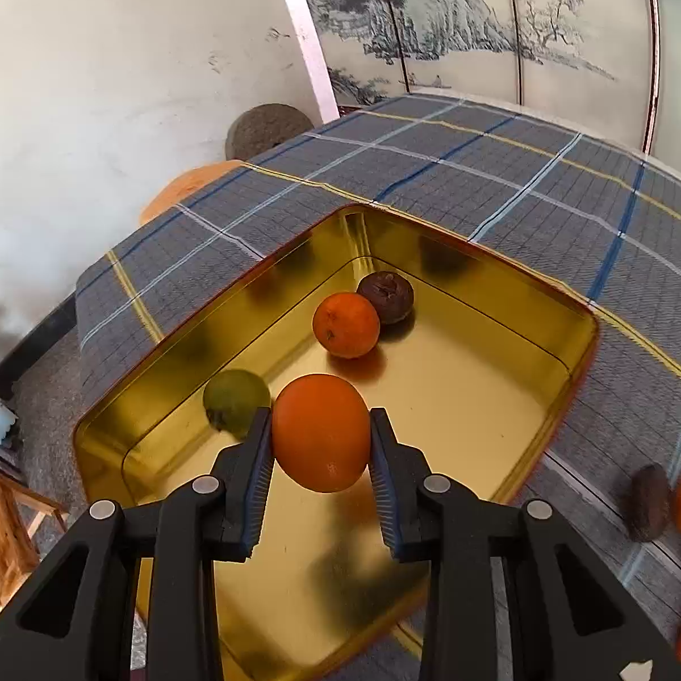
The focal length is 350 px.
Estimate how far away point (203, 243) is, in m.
0.34
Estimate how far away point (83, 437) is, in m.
0.16
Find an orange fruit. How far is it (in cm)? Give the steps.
Pixel: (320, 418)
Endpoints: (271, 433), (370, 433)
Apparent span = 370 - 271 = 99 px
Physical span ≈ 3.0 cm
Depth = focal length × physical span / apparent span = 350 × 3.0 / 99 = 10.6 cm
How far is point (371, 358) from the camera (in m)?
0.21
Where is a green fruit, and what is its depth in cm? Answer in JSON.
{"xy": [232, 397], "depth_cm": 17.1}
